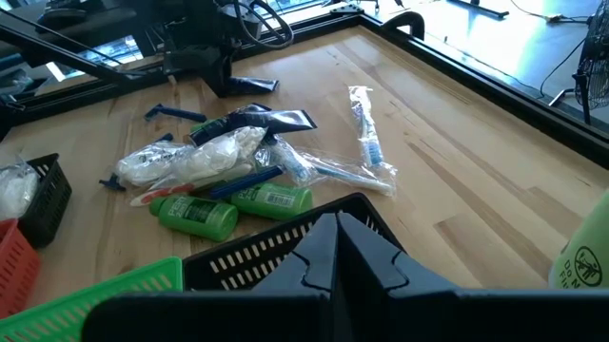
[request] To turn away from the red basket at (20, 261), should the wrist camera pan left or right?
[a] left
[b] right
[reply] [b]
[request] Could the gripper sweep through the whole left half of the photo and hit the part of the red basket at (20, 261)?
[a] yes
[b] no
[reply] [a]
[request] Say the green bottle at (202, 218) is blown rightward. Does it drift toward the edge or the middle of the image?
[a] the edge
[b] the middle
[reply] [b]
